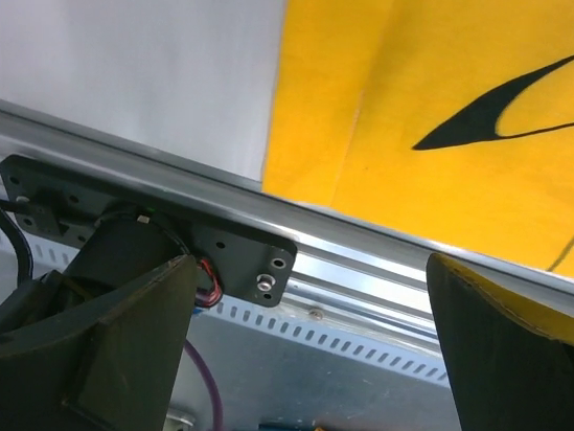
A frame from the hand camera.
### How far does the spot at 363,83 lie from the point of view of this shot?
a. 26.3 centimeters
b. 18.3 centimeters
b. 18.3 centimeters

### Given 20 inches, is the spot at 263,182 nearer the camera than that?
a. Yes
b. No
a. Yes

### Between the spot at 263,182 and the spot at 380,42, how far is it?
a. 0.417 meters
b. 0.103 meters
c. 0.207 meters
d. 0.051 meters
b. 0.103 meters

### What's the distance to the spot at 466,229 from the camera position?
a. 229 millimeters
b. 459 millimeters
a. 229 millimeters

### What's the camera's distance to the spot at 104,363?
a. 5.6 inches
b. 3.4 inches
b. 3.4 inches

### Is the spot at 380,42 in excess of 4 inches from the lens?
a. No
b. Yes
b. Yes

